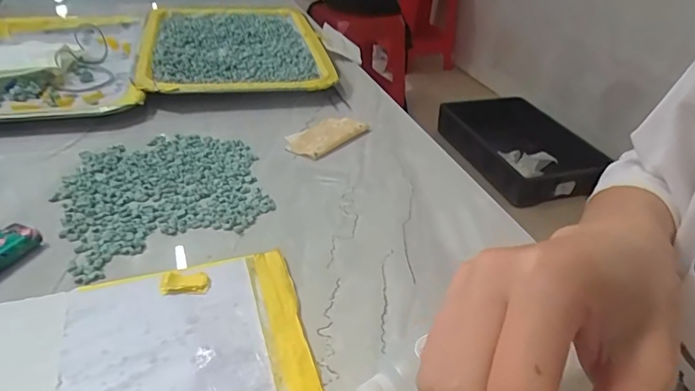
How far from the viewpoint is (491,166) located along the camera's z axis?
1.877 meters

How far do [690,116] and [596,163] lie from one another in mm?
1816

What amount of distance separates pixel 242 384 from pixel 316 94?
305 mm

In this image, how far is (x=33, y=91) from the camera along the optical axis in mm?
439

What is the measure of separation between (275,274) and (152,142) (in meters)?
0.186

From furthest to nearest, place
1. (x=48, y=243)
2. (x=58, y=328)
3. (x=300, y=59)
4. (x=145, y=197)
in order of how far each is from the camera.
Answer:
(x=300, y=59) > (x=145, y=197) > (x=48, y=243) > (x=58, y=328)

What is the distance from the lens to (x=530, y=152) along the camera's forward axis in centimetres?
201.2

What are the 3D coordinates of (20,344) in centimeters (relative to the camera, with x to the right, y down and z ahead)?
(-15.2, 6.9, 22.4)

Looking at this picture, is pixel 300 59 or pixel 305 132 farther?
pixel 300 59

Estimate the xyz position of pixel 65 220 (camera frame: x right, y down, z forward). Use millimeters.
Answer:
(-174, 15, 298)

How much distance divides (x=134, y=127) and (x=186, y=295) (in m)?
0.213

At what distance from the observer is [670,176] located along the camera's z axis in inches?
11.39

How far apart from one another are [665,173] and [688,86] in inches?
2.09

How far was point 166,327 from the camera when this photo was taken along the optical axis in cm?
23.2

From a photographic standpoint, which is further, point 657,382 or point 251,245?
point 251,245

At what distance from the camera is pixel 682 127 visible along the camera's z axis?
0.285 m

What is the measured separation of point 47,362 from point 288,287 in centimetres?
11.4

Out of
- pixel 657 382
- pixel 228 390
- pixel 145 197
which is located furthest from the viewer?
pixel 145 197

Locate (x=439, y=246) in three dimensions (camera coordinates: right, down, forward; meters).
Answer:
(0.058, 0.032, 0.305)

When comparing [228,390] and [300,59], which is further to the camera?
[300,59]

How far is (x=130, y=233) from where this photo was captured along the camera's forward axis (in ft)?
0.950

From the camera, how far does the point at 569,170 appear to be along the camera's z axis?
1905 mm

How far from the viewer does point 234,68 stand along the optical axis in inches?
19.72
